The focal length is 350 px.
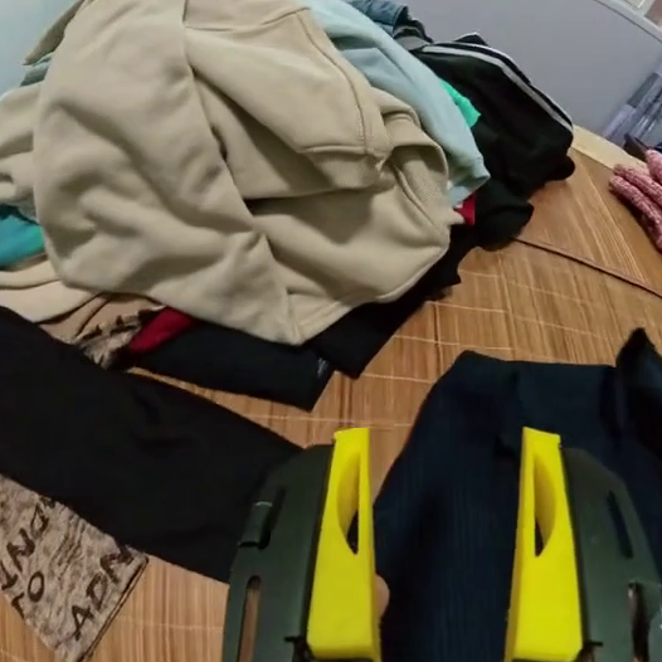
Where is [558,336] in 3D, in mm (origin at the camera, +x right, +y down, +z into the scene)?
(382, -10, 530)

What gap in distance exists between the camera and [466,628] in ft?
0.85

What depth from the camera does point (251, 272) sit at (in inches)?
15.86

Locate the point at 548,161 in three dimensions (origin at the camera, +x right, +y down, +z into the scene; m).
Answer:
(0.466, -0.440, 0.714)

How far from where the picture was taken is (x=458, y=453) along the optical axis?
0.39 metres

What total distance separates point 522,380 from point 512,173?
0.45 metres

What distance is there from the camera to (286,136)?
32.4cm

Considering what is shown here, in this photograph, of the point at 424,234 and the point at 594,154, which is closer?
the point at 424,234

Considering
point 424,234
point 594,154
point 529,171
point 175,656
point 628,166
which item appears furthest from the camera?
point 594,154

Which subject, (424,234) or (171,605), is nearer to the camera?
(171,605)

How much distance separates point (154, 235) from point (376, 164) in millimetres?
240

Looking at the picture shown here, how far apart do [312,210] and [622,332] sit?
61.7cm

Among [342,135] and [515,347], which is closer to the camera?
[342,135]

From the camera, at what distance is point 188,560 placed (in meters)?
0.30

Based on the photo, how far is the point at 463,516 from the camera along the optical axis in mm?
340

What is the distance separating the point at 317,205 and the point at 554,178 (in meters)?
0.85

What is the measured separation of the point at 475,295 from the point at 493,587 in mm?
451

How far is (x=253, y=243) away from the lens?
0.39 metres

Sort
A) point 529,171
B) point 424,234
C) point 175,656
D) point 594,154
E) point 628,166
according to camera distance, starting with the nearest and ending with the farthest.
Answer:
point 175,656, point 424,234, point 529,171, point 628,166, point 594,154

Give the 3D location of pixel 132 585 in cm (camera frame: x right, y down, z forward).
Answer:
(-24.1, 24.5, 30.0)

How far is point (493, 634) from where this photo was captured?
0.828ft

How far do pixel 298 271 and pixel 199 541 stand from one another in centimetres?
30.8

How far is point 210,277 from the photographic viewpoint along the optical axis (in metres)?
0.41
